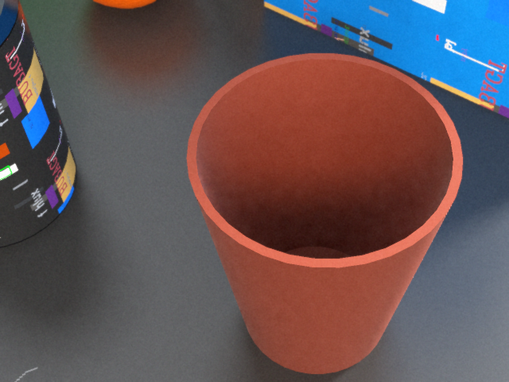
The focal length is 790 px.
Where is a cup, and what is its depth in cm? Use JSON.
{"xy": [322, 196], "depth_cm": 32.6}
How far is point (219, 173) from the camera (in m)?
0.28
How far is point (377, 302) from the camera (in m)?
0.26
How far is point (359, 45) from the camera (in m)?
0.42
